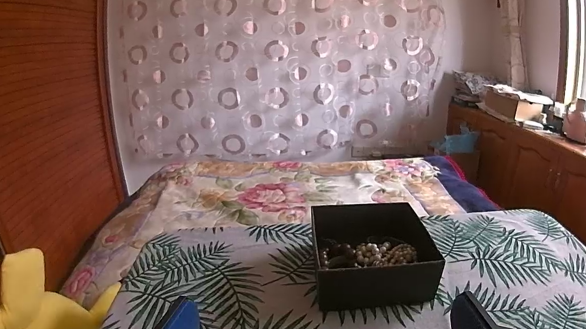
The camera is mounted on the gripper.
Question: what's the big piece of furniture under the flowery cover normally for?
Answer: Sleeping on

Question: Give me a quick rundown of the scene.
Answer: It's a bedroom with a bed under a flowery cover, and a leaf-print cloth in the foreground with an open black box of beaded items on it. A sheer curtain with a circle pattern hangs at the back, and a wooden cabinet with clutter on top runs along the right by the window. Something yellow and soft-looking pokes in at the lower left.

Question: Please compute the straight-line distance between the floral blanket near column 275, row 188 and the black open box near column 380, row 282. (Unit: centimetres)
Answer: 102.9 cm

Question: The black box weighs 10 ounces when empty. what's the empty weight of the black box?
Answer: The black box weighs 10 ounces empty.

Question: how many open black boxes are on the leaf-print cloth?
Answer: There is one open black box on the cloth.

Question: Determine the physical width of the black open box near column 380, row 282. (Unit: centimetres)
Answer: 13.7 cm

